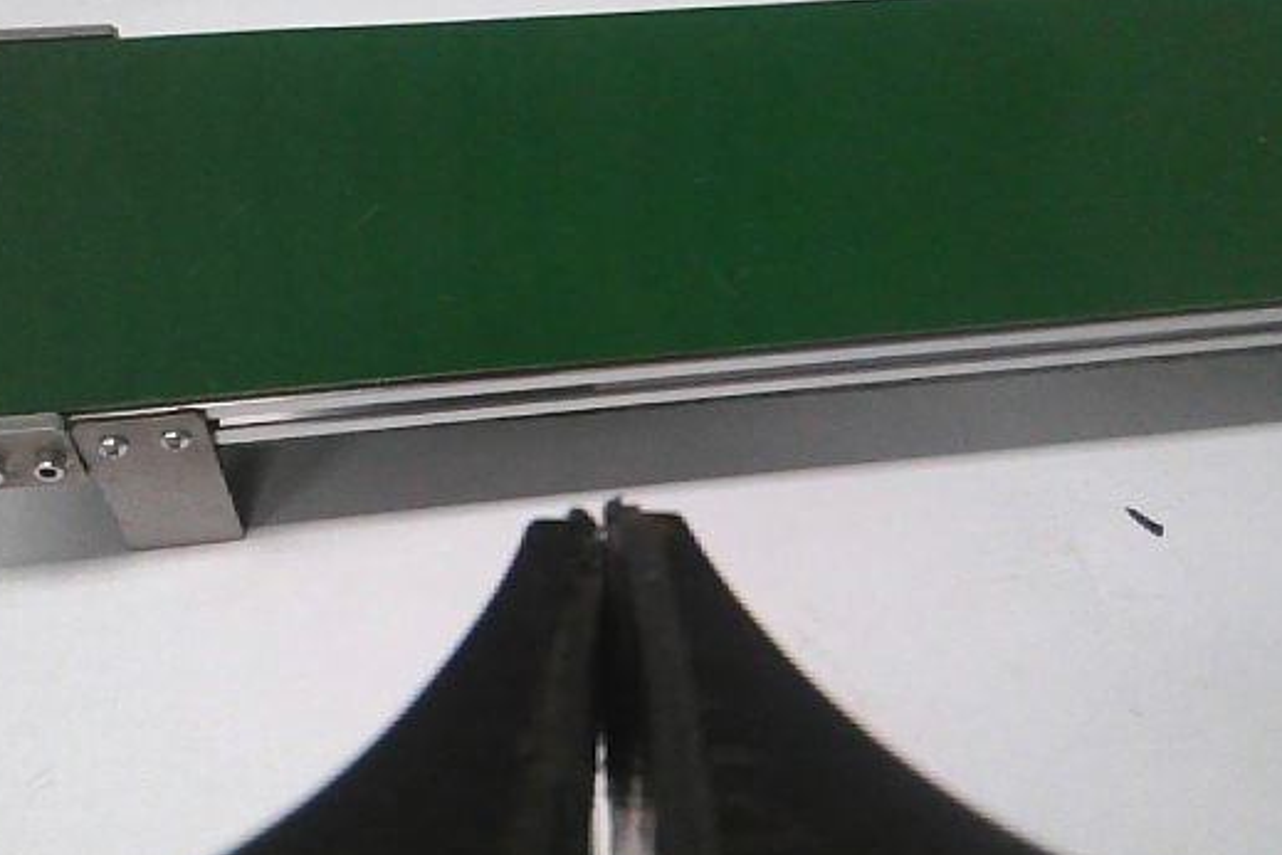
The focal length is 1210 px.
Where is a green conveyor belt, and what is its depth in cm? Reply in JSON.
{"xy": [77, 223], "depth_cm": 35.9}
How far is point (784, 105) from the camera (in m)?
0.407
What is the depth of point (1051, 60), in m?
0.427
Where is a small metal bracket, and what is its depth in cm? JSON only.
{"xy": [154, 460], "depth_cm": 33.4}
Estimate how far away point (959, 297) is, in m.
0.358
